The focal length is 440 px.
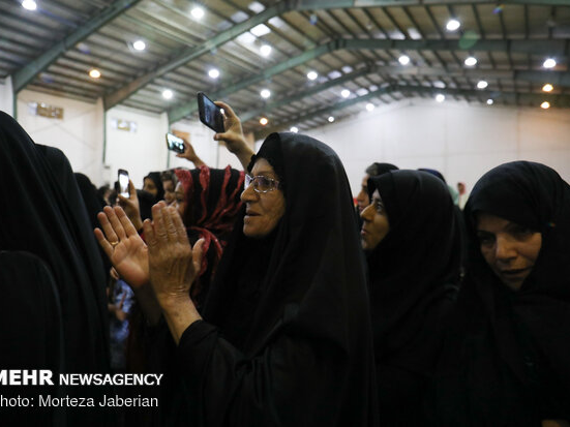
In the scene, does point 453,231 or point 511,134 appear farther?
point 511,134

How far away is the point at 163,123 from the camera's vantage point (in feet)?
48.5

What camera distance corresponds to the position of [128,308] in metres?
2.66

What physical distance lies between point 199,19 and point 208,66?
242 cm

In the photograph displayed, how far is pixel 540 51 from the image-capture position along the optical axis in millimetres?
9200

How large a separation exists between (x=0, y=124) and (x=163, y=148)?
46.6 feet

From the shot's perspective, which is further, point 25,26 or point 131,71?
point 131,71

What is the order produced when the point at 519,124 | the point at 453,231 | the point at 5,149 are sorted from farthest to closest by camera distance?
the point at 519,124, the point at 453,231, the point at 5,149

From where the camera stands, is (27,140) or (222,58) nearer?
(27,140)

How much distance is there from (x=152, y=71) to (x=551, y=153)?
1214 centimetres

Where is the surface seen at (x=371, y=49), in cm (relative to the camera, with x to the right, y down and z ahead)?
(233, -441, 1176)

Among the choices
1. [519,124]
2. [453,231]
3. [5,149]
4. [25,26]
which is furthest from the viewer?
[519,124]

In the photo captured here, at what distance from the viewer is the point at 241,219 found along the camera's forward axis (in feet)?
5.24

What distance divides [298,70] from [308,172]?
12970 mm

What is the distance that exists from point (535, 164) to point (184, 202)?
1817 millimetres

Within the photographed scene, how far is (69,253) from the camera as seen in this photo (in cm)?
121

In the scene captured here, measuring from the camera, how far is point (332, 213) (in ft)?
4.11

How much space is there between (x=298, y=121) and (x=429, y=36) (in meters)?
7.61

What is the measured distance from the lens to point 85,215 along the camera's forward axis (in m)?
1.71

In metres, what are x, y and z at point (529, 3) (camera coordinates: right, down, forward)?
(4.12, -3.54, 7.37)

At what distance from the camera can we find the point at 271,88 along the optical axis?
1457 cm

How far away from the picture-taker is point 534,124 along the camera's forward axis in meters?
13.9

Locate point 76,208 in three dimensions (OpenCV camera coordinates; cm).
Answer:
(-80, -2, 169)
